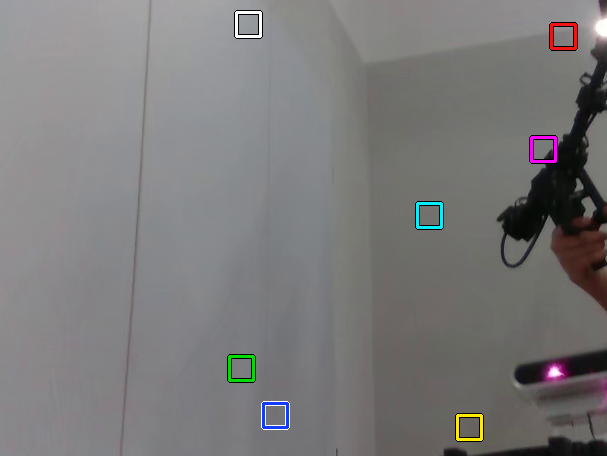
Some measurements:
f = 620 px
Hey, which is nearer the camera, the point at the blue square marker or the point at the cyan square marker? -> The point at the blue square marker.
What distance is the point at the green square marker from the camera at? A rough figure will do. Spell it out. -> Ninety-one centimetres.
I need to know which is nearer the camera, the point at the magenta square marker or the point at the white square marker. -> The point at the white square marker.
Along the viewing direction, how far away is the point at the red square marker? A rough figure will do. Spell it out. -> One hundred seventy centimetres.
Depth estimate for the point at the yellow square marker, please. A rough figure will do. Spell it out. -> One hundred fifty-six centimetres.
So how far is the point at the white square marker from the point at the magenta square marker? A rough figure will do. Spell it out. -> Ninety-six centimetres.
